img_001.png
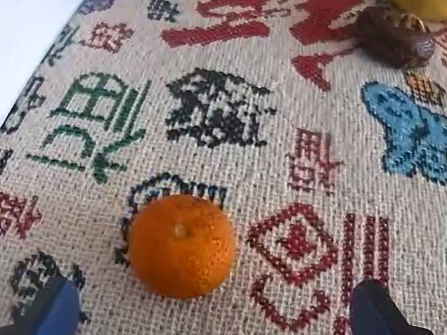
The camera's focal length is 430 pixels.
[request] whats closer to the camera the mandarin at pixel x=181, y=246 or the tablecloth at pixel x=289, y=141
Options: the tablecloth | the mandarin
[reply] the mandarin
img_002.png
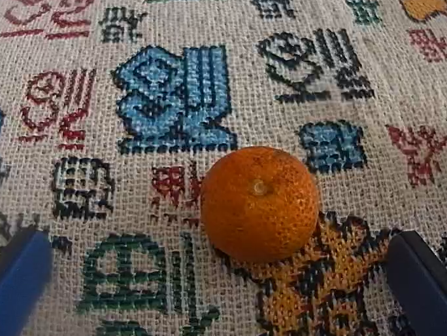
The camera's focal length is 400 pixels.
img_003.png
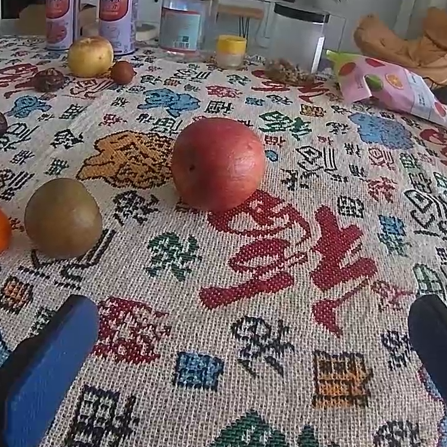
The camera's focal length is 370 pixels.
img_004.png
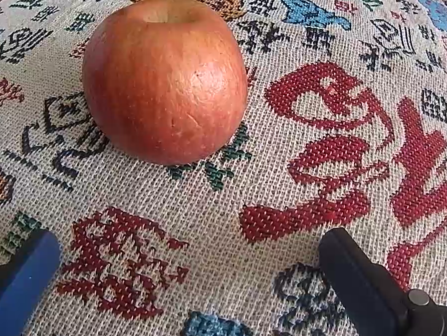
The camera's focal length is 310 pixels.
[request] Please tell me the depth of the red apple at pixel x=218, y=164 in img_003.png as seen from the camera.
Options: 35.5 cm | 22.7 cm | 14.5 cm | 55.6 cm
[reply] 22.7 cm
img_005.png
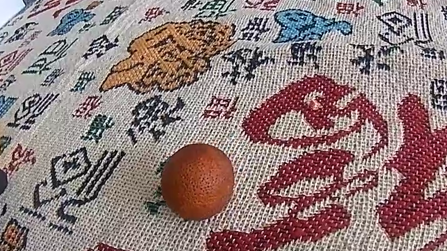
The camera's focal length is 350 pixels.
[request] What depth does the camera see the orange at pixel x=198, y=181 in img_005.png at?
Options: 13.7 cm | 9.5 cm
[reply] 13.7 cm
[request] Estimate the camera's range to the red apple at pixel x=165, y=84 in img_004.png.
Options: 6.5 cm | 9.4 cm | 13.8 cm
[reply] 9.4 cm
